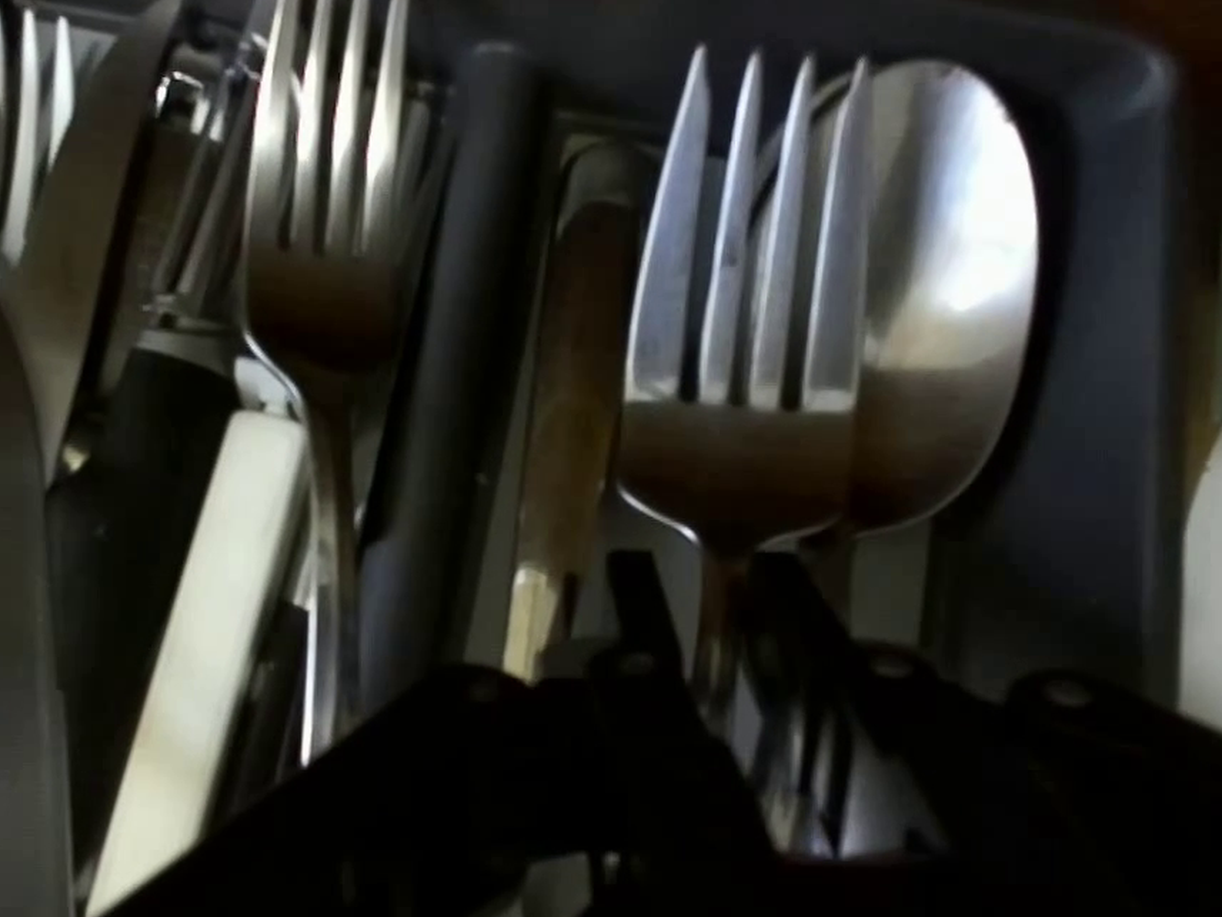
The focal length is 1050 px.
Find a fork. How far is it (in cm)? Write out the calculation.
Position in the image: (734, 440)
Edges: (625, 382), (854, 403)
Apparent size = sqrt((854 - 625)^2 + (403 - 382)^2) = 230 px
Real size: about 3.9 cm
Distance = focal length * real size / apparent size = 1050 * 3.9 / 230 = 17.8 cm
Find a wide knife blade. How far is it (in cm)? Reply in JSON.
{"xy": [54, 290], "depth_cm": 18.5}
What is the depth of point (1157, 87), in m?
0.168
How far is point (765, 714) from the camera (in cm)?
15.9
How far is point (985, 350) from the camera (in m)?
0.180
